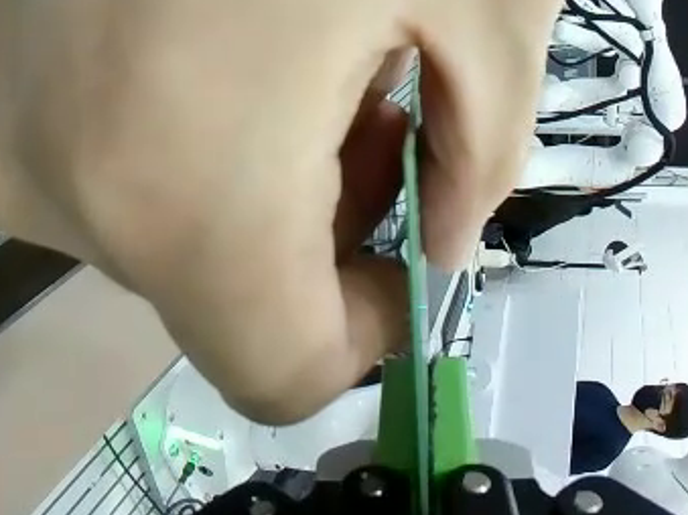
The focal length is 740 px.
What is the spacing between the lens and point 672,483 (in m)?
0.836

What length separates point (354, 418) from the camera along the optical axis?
0.942 metres

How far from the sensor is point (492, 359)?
7.666 feet

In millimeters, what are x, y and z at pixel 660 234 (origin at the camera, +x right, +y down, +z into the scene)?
(2172, -131, 4717)

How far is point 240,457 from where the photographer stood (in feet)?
3.169

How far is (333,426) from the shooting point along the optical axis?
933 mm

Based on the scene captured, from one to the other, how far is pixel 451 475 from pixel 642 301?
4436 millimetres

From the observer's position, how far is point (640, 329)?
3.990 meters

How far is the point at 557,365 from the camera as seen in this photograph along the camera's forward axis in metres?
2.250

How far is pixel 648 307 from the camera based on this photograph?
4.122m

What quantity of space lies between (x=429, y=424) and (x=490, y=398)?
2.182 metres

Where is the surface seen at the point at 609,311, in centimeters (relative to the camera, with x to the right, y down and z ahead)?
(156.9, 34.3, 415.5)

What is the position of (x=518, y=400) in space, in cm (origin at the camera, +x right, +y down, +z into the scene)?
(53.0, 45.0, 219.5)

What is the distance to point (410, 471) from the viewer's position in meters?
0.121
